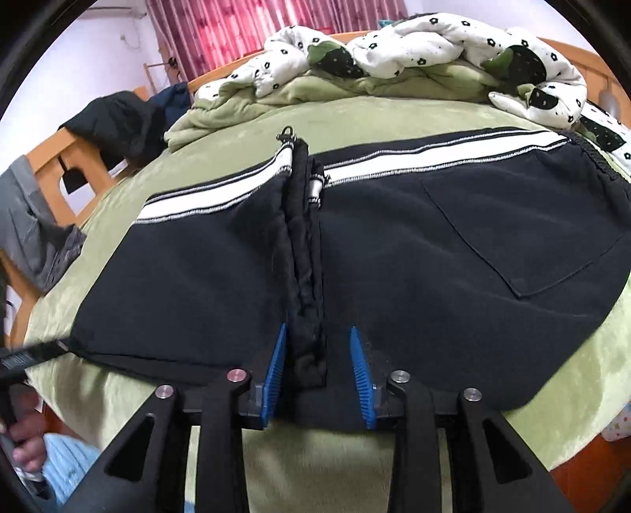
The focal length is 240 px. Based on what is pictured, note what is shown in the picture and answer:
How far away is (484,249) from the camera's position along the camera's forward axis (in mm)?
134

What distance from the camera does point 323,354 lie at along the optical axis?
0.120 m

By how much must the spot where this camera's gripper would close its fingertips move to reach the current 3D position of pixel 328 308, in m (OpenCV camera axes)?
(0.004, -0.014, 0.010)

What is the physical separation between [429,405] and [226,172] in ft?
1.330

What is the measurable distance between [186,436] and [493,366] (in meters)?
0.132

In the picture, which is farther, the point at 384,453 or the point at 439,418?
the point at 384,453

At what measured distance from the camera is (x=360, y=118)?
0.409 m

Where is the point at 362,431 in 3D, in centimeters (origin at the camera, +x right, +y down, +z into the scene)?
(2.0, 7.8, 9.8)

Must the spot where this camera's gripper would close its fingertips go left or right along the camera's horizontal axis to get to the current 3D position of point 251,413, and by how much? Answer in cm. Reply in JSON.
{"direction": "left", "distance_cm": 2.2}

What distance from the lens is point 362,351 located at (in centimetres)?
9.5

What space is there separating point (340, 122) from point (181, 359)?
0.456m

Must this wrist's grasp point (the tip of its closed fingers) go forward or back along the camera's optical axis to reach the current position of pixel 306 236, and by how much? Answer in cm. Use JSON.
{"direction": "forward", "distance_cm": 3.1}

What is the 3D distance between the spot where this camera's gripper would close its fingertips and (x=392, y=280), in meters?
0.052

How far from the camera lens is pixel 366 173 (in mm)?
224

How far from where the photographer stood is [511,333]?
0.093 meters

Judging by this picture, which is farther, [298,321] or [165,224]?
[165,224]

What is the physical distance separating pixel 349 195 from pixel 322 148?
173mm

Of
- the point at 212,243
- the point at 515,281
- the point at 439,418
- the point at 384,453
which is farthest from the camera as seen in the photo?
the point at 212,243

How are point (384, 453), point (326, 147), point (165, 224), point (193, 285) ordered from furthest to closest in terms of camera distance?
point (326, 147), point (165, 224), point (193, 285), point (384, 453)

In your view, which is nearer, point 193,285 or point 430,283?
point 430,283

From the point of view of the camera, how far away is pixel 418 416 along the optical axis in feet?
0.189

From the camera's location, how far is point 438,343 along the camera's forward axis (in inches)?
4.15

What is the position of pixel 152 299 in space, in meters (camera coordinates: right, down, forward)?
(-0.142, 0.025, 0.169)

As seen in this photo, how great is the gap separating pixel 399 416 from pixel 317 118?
1.833ft

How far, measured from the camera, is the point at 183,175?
0.439 m

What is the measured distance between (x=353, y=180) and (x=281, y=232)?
0.107m

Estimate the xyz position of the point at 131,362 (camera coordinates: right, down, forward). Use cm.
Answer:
(-14.5, 7.1, 13.5)
